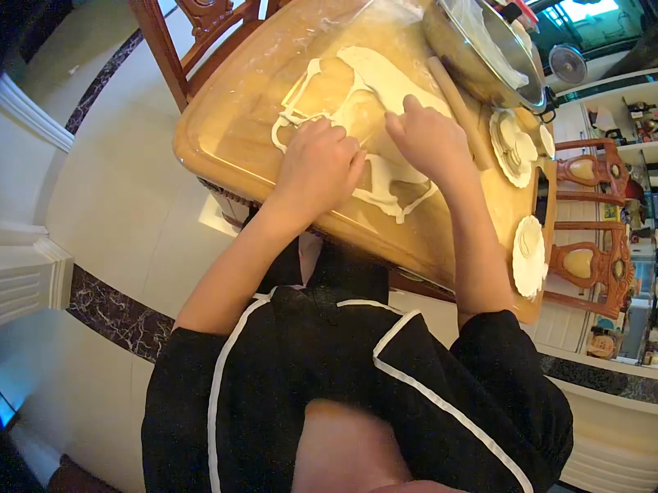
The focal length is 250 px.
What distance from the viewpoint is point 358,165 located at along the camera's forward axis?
275mm

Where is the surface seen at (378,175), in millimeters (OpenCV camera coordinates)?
(66, -95, 324)

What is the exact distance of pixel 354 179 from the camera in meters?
0.270

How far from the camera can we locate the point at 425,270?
0.361 meters

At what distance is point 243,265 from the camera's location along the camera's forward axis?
0.261 meters

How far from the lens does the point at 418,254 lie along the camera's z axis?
1.155ft

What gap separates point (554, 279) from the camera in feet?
3.629

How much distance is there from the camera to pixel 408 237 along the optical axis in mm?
344

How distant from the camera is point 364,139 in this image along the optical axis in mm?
321

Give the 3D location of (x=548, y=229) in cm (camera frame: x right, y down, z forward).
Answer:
(59.7, -4.9, 49.6)

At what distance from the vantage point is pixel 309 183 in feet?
0.815
